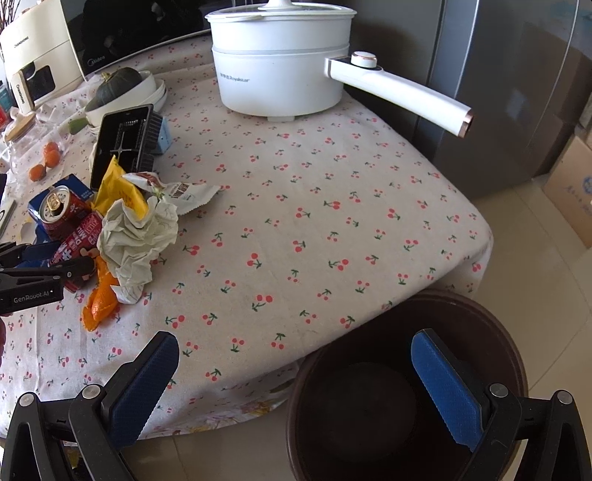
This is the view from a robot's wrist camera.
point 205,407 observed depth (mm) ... 226
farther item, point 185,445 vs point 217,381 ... point 185,445
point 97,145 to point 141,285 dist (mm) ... 239
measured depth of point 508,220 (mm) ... 625
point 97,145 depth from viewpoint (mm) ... 283
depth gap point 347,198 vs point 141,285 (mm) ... 68
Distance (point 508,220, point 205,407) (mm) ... 882
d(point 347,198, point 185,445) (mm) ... 526
